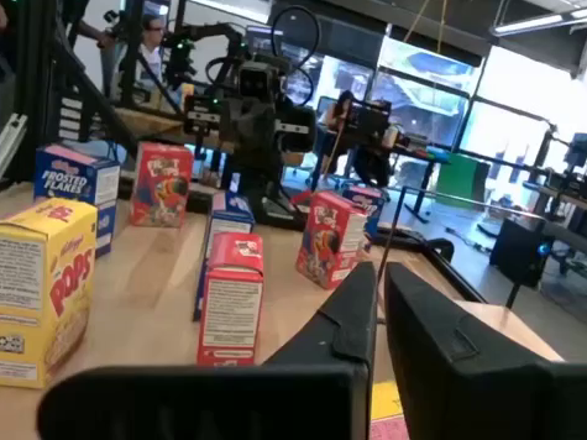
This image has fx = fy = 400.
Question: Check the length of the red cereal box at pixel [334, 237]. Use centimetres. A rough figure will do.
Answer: Around 13 cm

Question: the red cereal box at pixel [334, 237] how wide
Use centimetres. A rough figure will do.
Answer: Around 8 cm

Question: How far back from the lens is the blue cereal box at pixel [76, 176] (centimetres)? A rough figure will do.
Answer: Around 44 cm

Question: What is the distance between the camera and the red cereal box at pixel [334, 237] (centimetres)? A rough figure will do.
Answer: Around 56 cm

